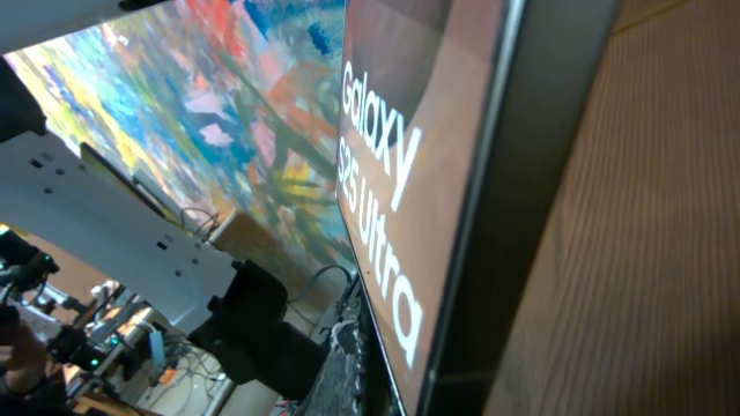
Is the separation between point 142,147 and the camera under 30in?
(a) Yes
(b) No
b

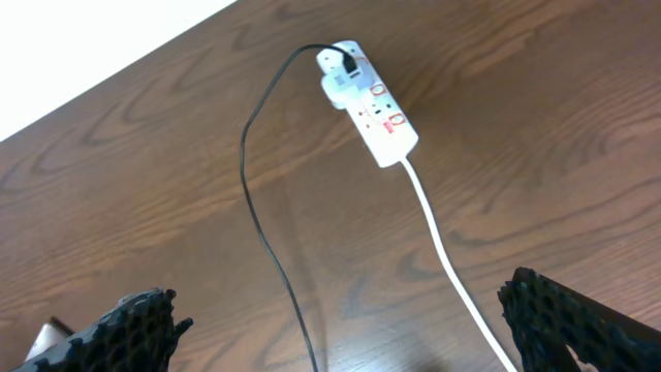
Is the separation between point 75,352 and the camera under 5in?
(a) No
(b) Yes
b

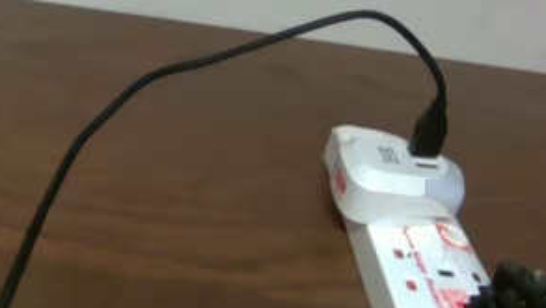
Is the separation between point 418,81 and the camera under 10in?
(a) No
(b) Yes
a

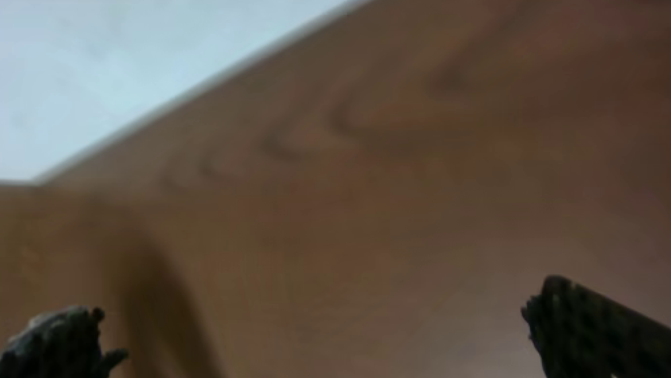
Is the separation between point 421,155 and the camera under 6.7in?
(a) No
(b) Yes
a

